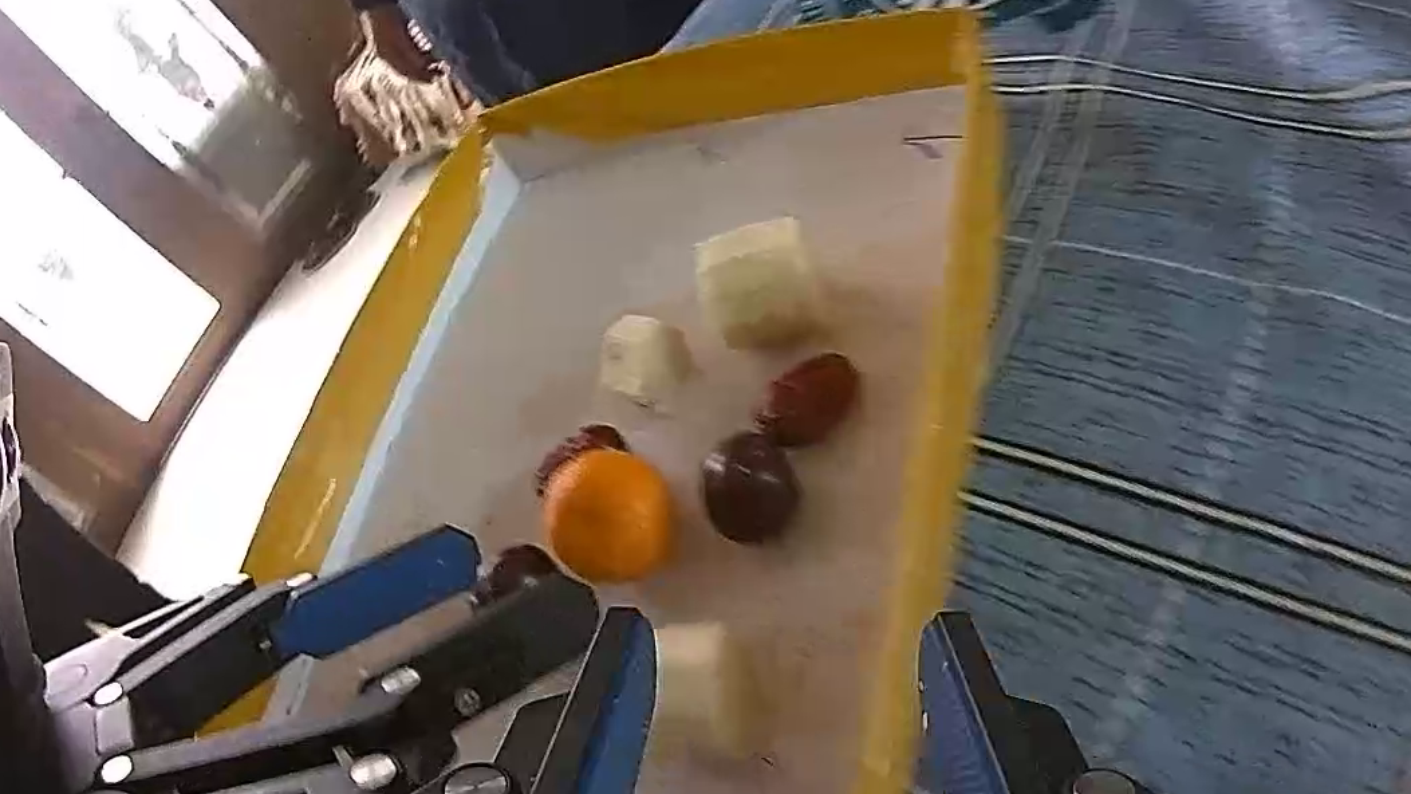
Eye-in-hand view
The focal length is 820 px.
- Would the orange at (x=610, y=515) go between two walls 20 mm apart? Answer yes or no.
= No.
- If I'm looking through this camera, how far away is the orange at (x=610, y=515) in mm? No need to be exact. Just the number.
= 211
- Depth of the yellow-rimmed tray at (x=969, y=298) from the viewer in mm? No need to be exact. Just the number.
= 204
